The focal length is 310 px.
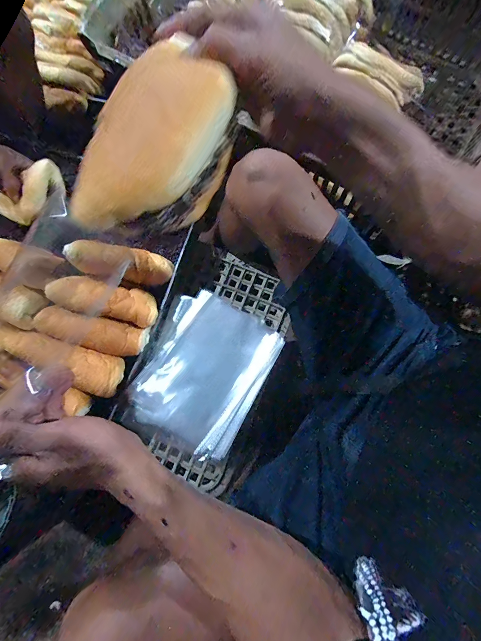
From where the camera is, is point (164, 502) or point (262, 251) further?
point (262, 251)

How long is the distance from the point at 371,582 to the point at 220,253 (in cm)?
49.7

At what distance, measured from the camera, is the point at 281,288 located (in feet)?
1.514

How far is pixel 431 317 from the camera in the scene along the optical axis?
332 millimetres

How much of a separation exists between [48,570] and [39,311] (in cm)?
33.8

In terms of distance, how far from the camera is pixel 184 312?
0.510 m

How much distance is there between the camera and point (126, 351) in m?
0.460

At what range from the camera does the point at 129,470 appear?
0.239 m

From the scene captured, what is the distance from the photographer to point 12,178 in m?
0.462

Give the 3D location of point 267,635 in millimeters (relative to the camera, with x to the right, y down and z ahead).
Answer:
(20, 232, 226)

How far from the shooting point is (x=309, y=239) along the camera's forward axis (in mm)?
377

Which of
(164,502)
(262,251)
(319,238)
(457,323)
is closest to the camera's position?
(164,502)

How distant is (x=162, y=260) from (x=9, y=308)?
216 millimetres

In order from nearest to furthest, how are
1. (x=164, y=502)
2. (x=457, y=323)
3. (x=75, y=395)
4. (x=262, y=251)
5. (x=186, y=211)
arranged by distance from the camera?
(x=186, y=211) < (x=164, y=502) < (x=457, y=323) < (x=75, y=395) < (x=262, y=251)

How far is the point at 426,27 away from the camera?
21.90 inches

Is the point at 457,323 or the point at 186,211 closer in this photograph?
the point at 186,211

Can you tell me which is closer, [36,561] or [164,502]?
[164,502]

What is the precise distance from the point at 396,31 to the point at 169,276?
63.5 cm

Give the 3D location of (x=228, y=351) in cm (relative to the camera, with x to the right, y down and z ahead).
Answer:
(-2.0, 5.1, 50.5)

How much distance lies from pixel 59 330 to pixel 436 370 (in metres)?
0.485

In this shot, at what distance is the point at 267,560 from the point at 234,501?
0.152 meters

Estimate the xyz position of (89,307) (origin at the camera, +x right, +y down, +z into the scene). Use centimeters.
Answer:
(-21.9, -1.9, 44.4)

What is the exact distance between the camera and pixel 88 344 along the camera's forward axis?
17.60 inches
